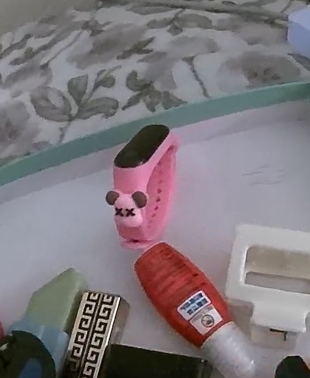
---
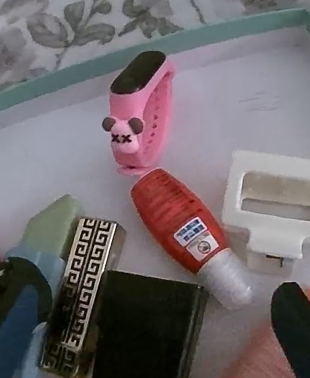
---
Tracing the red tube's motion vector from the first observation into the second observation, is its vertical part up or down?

up

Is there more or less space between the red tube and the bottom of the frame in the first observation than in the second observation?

less

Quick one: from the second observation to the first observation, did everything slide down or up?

down

